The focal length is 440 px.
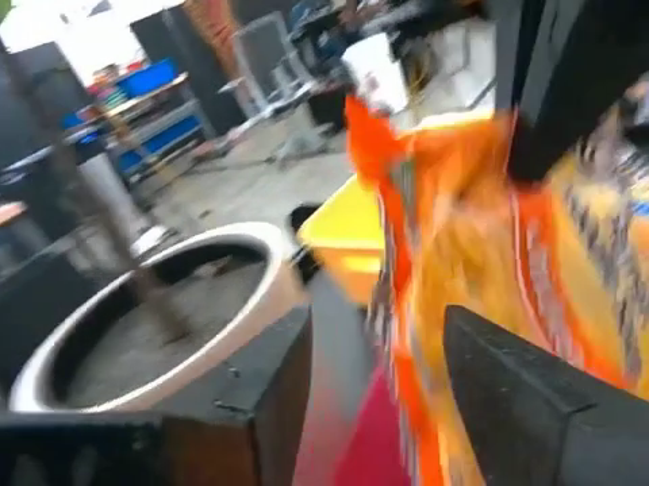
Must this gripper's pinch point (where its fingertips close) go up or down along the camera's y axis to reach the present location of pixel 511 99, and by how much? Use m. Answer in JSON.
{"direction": "up", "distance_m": 0.063}

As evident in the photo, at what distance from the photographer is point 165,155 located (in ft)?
16.405

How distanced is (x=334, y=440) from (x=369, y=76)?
3662mm

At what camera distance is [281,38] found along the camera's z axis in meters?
3.669

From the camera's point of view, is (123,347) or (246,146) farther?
(246,146)

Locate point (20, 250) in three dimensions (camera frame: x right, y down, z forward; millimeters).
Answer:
(-1824, 45, 2673)

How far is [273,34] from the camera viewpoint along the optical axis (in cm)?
362.2

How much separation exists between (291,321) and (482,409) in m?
0.042

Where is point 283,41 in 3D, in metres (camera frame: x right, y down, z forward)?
(-0.343, -1.692, 3.682)

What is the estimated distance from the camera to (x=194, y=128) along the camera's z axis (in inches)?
201.78

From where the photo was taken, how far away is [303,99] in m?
3.875

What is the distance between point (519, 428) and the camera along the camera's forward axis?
0.069m

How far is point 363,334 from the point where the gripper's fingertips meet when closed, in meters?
0.248

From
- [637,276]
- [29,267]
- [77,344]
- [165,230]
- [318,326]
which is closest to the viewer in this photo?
[637,276]

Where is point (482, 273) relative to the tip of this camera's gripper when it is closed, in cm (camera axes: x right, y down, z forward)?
(3.1, -1.2, 1.3)

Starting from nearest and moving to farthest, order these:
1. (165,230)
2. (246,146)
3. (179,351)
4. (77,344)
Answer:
(179,351) < (77,344) < (165,230) < (246,146)

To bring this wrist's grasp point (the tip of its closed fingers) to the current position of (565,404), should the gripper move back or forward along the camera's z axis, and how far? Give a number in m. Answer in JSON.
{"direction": "back", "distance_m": 0.050}

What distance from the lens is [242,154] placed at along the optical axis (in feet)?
16.235

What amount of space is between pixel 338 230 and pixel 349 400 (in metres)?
0.149

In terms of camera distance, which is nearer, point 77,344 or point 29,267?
point 77,344

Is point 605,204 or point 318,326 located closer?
point 605,204

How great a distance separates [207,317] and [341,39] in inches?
178.01

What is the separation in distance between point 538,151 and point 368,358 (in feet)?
0.757

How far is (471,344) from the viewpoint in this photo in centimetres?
8.6

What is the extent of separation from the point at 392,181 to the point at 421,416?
2.63 inches

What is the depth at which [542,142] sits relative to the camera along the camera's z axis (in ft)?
0.409

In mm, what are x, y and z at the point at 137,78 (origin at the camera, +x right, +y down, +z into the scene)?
(-1875, -1648, 4448)
